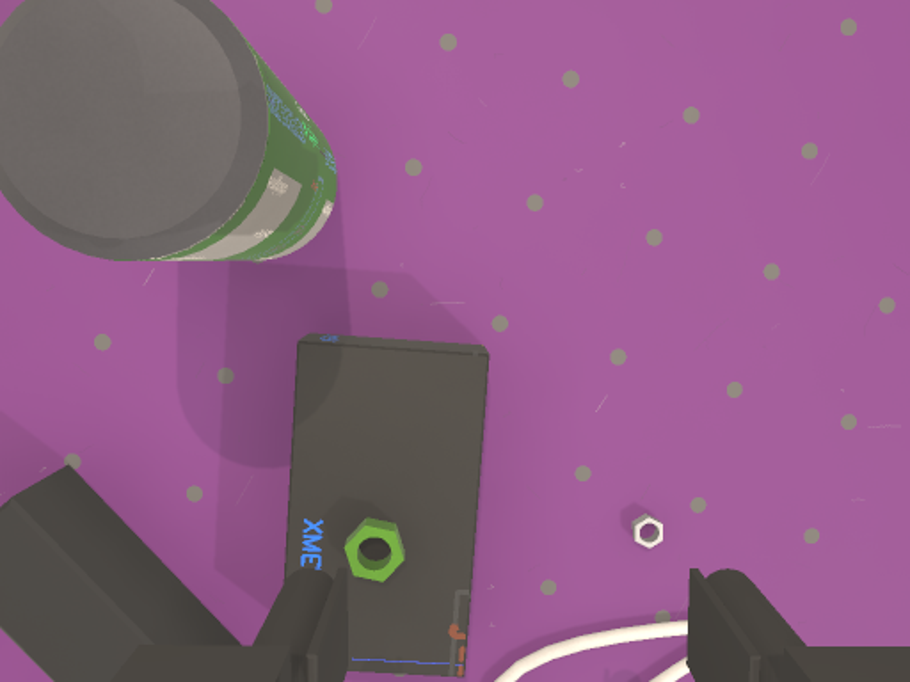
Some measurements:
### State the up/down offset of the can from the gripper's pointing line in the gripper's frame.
Up 8.5 cm

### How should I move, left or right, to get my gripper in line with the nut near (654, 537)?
Right

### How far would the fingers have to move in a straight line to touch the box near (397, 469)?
About 12.0 cm

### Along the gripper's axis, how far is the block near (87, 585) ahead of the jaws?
About 9.8 cm

